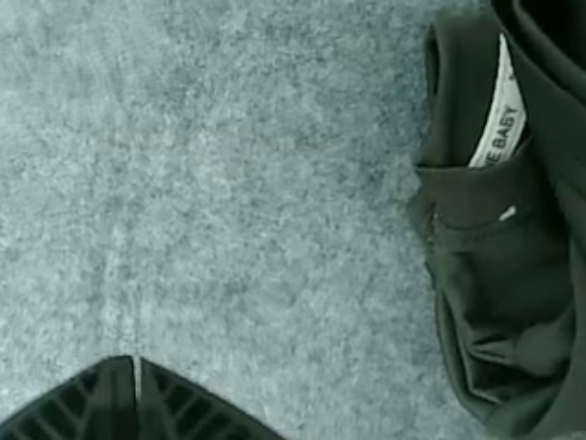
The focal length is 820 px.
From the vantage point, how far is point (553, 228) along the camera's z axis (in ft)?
0.787

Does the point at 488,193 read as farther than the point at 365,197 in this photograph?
No

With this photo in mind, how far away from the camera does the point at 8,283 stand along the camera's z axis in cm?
25.1

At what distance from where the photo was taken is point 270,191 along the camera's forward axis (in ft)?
0.837

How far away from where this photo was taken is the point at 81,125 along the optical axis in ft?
0.817

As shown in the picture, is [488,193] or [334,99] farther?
[334,99]

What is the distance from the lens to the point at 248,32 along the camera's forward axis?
0.253 metres

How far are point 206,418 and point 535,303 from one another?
0.152 m

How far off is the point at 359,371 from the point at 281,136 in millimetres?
76

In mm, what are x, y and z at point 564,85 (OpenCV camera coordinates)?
(69, -35, 226)

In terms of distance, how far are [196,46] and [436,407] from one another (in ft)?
0.437

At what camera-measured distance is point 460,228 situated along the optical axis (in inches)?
9.21

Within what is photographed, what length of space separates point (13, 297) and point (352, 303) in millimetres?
106

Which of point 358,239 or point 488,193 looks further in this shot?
point 358,239

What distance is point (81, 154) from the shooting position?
25.0 centimetres

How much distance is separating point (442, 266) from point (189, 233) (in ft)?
0.248

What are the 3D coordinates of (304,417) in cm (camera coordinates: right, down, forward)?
(0.4, 6.2, 26.0)

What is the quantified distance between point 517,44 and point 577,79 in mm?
18

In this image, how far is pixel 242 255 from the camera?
25.6 cm

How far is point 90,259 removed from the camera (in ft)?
0.827

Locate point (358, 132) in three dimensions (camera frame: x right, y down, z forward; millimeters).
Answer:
(19, -26, 255)
